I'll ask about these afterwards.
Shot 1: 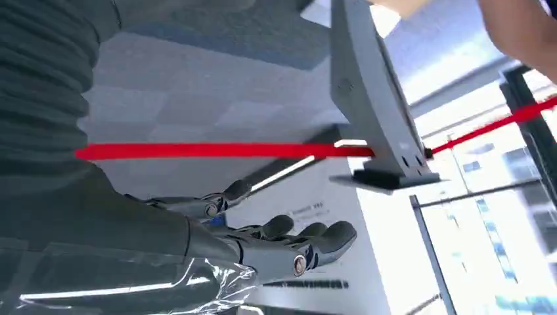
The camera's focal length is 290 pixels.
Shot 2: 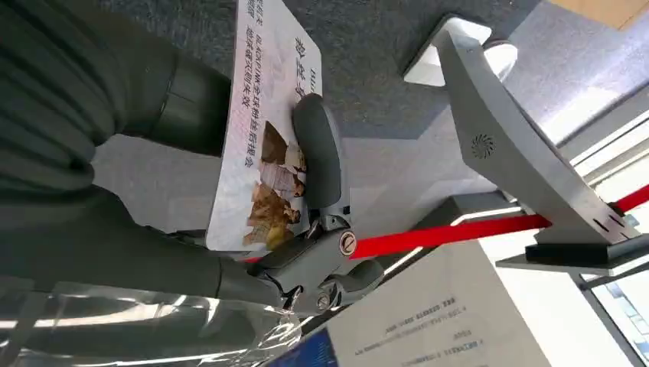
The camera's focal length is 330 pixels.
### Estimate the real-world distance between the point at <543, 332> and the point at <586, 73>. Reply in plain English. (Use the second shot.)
Going straight from the point at <543, 332> to the point at <586, 73> covers 6.3 feet.

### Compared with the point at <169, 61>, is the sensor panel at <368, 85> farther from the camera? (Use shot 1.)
no

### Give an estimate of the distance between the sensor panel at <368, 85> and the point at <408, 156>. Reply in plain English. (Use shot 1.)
A straight line from the sensor panel at <368, 85> to the point at <408, 156> would be 1.1 feet long.

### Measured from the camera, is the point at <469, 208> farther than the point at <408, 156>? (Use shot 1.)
yes

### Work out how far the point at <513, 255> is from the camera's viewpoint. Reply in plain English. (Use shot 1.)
The point at <513, 255> sits 9.9 feet from the camera.

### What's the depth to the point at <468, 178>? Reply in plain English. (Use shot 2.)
The distance between the lens and the point at <468, 178> is 9.4 feet.

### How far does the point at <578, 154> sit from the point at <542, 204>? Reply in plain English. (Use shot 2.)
The 3D distance between the point at <542, 204> and the point at <578, 154> comes to 7.7 feet.

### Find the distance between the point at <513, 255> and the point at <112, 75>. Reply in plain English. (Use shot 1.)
Straight-line distance, the point at <513, 255> to the point at <112, 75>: 13.3 feet.

